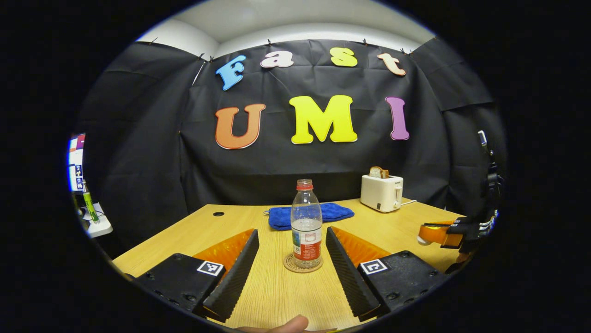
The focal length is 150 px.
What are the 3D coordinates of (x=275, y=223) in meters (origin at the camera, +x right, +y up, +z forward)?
(-0.063, -0.204, 0.441)

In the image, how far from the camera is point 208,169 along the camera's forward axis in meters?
0.680

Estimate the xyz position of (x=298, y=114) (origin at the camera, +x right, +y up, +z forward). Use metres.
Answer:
(0.018, 0.302, 0.688)

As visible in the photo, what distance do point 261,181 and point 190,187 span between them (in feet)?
1.439

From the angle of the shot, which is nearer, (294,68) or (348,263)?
(348,263)

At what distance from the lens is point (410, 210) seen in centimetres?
44.9

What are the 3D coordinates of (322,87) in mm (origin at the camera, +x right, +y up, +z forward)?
(151, 504, 680)

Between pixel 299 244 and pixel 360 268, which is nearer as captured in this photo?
pixel 360 268

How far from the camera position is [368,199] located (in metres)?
0.578

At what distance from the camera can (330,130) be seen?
0.679 m

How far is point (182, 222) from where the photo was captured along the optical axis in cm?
40.1

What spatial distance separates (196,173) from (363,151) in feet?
2.969

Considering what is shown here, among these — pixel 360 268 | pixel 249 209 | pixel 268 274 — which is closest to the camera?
pixel 360 268

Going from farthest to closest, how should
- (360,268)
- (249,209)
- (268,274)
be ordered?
(249,209)
(268,274)
(360,268)

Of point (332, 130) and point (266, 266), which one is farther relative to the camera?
point (332, 130)

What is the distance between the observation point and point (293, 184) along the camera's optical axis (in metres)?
0.697

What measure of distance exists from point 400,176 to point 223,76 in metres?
1.309

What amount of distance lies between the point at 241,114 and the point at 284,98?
24.9cm

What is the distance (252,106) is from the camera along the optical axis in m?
0.706

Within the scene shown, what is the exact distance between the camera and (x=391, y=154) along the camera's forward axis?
658 mm

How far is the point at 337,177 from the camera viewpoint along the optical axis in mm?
688

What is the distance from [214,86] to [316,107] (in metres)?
0.681

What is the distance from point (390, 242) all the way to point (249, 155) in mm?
697
